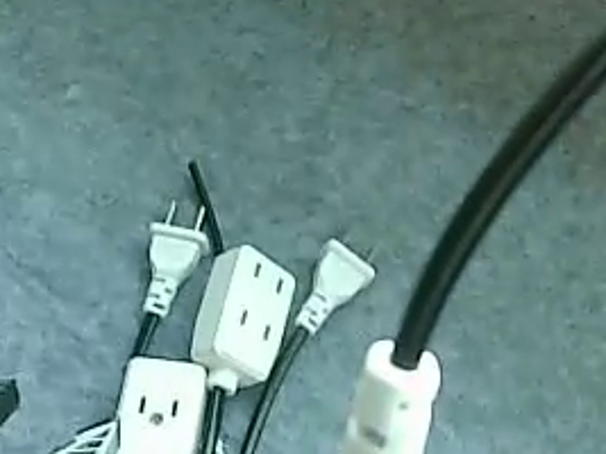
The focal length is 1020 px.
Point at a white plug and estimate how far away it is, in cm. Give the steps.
Position in the image: (246, 305)
Edge pixels: (200, 306), (282, 333)
Apparent span = sqrt((282 - 200)^2 + (333 - 306)^2) = 86 px
Real span ≈ 3.3 cm
Distance from the camera = focal length * real span / apparent span = 1020 * 3.3 / 86 = 39.1 cm
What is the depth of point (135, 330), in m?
0.41
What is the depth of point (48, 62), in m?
0.48
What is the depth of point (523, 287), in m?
0.44
